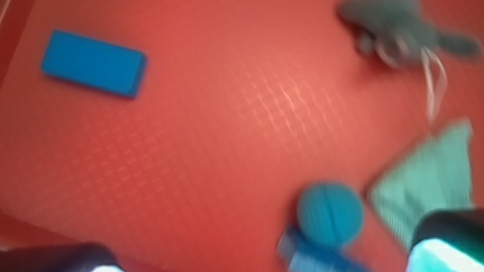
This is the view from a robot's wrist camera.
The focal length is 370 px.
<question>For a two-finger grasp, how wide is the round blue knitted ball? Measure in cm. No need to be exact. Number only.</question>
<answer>4</answer>
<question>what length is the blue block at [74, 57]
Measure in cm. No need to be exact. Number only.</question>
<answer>6</answer>
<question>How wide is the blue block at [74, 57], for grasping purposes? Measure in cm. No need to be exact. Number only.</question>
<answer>3</answer>
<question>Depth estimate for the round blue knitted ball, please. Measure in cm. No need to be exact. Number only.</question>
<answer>21</answer>
